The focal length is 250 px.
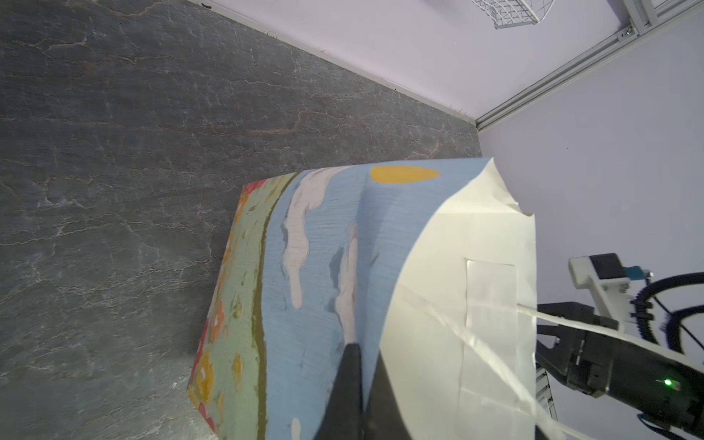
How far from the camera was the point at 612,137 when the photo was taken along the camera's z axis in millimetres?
584

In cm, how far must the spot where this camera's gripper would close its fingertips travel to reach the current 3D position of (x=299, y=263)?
5.5

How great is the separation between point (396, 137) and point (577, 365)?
47.2cm

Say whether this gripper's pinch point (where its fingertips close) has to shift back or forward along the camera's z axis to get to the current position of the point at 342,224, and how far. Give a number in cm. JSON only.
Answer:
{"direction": "forward", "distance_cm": 2.5}

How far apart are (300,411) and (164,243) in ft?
0.943

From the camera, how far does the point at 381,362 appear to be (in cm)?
8.0

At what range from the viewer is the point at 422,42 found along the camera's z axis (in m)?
0.539

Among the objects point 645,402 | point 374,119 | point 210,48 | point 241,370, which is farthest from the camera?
point 374,119

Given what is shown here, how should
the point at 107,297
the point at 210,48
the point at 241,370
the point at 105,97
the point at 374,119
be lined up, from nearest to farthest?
1. the point at 241,370
2. the point at 107,297
3. the point at 105,97
4. the point at 210,48
5. the point at 374,119

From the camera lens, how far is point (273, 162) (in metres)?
0.397

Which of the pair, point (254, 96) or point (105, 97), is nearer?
point (105, 97)

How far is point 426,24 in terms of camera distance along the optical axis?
50.3 cm

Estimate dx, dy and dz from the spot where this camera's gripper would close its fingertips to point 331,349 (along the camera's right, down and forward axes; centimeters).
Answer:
(-1.0, 0.1, 0.7)

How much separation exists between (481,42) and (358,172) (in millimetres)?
617

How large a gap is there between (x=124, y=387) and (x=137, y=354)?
2.9 cm

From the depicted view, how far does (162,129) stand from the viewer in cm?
32.4

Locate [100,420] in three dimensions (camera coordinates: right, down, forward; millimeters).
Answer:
(-248, 185, 240)

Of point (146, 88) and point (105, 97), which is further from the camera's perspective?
point (146, 88)

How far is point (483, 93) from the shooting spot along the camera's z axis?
712 millimetres

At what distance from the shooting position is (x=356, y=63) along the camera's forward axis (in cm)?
55.5

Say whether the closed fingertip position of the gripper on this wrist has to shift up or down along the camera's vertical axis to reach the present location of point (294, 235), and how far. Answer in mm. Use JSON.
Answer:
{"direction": "up", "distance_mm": 41}

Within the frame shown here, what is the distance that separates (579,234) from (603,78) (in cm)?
35.8

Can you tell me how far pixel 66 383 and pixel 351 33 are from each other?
0.623 meters

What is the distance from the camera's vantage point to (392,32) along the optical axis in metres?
0.510

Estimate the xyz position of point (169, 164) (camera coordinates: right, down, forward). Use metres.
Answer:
(-0.240, -0.064, 0.319)

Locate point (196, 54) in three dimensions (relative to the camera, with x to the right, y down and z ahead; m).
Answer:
(-0.238, -0.228, 0.370)
